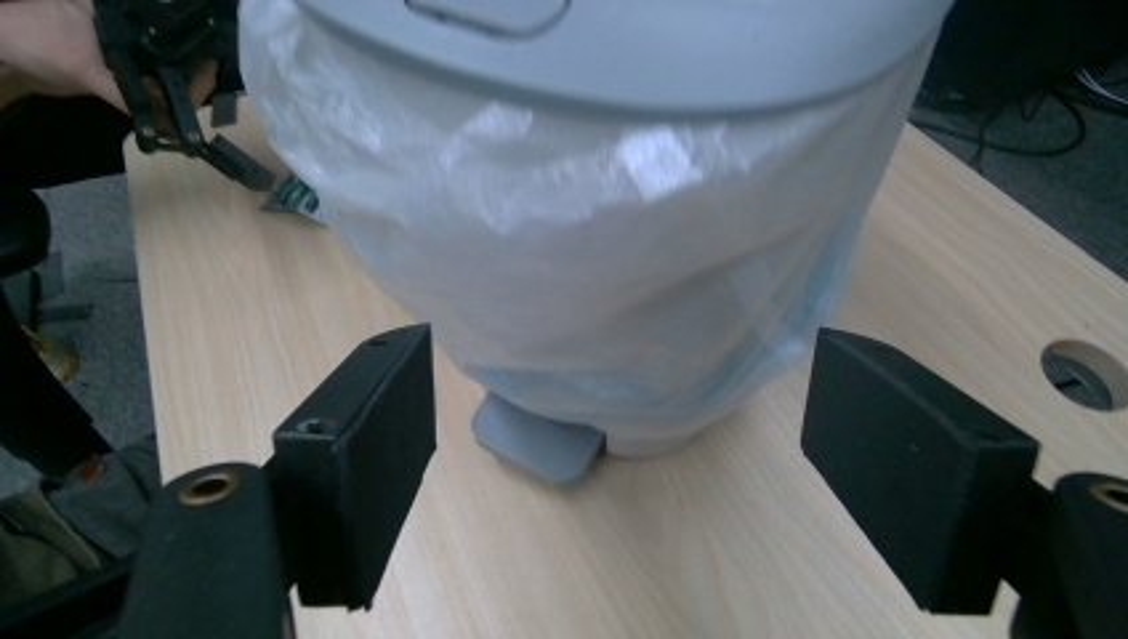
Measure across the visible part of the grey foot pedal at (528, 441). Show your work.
True size: about 6.5 cm
Edges: (475, 423), (591, 462)
Size in the image = sqrt((591 - 475)^2 + (462 - 423)^2) = 122 px
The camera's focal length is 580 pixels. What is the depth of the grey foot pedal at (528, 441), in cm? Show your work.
Distance from the camera = focal length * true size / size in the image = 580 * 6.5 / 122 = 30.9 cm
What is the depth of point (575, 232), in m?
0.131
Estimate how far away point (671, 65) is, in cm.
11.9
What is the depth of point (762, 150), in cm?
12.3
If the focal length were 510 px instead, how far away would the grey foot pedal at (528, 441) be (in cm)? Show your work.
Distance from the camera = focal length * true size / size in the image = 510 * 6.5 / 122 = 27.2 cm
